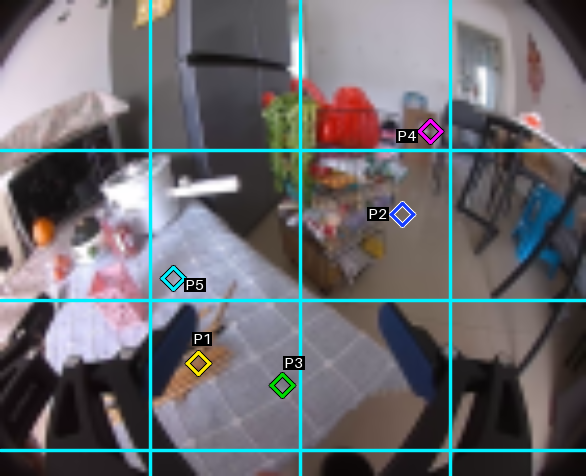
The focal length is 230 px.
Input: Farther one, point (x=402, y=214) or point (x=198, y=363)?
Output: point (x=402, y=214)
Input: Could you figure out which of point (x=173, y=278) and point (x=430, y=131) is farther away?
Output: point (x=430, y=131)
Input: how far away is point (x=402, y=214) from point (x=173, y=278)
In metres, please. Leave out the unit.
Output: 1.187
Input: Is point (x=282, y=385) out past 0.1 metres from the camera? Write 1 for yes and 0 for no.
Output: 1
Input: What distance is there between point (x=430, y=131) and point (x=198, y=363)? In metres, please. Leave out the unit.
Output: 2.572
